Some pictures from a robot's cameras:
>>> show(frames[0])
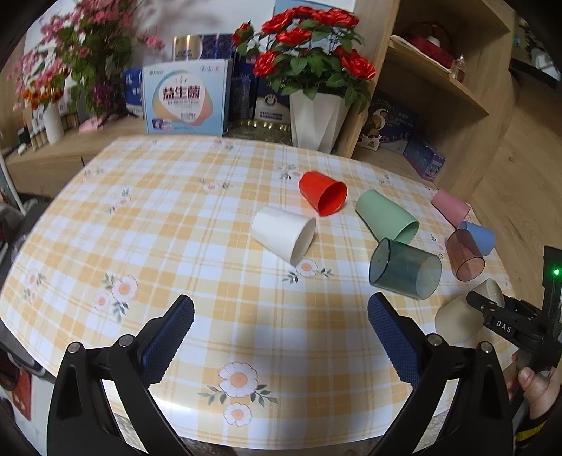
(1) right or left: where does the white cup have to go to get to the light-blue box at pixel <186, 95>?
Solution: left
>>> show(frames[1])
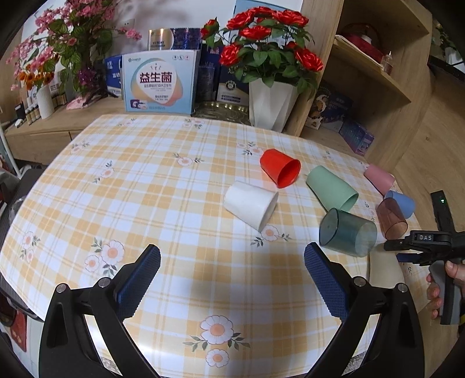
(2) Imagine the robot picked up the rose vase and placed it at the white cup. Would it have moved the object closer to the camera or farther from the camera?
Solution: closer
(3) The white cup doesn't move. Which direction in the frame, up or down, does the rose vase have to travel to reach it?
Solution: down
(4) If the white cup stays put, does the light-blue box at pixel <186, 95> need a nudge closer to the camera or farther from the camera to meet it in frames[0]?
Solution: closer
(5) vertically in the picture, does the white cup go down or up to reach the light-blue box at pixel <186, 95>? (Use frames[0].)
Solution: up
